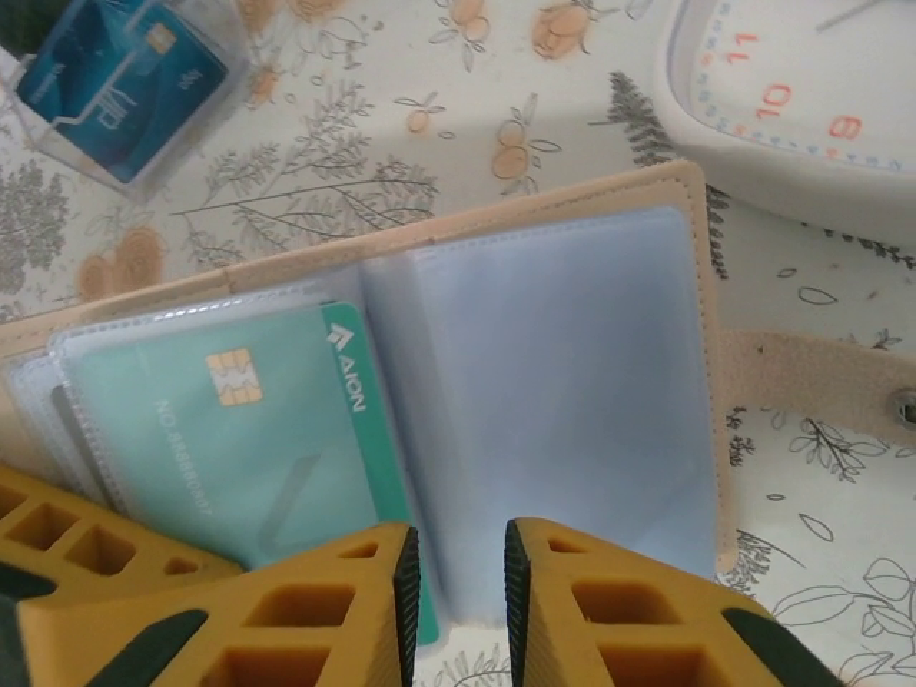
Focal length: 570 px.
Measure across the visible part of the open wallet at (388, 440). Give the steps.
Real size ≈ 17.1 cm
Edge pixels: (109, 507), (819, 338)
Apparent size = sqrt((819 - 109)^2 + (507 - 338)^2) = 730 px
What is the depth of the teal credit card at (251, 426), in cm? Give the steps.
Real size ≈ 5.9 cm
Edge pixels: (94, 465), (381, 395)
Apparent size = sqrt((381 - 94)^2 + (465 - 395)^2) = 295 px
Depth = focal length * real size / apparent size = 570 * 5.9 / 295 = 11.4 cm
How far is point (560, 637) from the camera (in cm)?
5.8
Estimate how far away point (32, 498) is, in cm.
10.9
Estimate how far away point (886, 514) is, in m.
0.14
